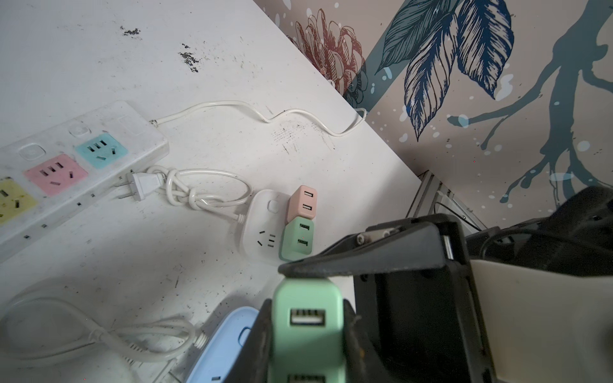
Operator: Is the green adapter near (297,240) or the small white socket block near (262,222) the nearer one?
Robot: the green adapter
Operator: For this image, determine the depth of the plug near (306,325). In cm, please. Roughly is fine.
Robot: 7 centimeters
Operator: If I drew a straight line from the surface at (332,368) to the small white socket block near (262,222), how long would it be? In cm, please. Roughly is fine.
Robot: 22 centimeters
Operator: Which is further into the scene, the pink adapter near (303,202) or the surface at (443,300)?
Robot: the pink adapter near (303,202)
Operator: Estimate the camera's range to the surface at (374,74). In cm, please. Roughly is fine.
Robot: 53 centimeters
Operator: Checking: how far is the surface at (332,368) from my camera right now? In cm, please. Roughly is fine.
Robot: 7 centimeters
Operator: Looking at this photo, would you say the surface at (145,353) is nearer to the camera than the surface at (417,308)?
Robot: no
